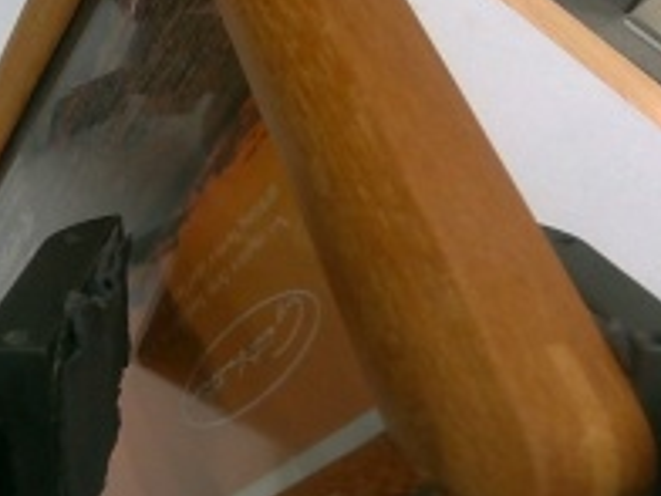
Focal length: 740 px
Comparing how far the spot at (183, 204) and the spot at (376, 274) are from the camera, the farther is the spot at (183, 204).
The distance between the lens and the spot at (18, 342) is 6.9 cm.
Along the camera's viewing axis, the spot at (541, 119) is 34.1 cm out.
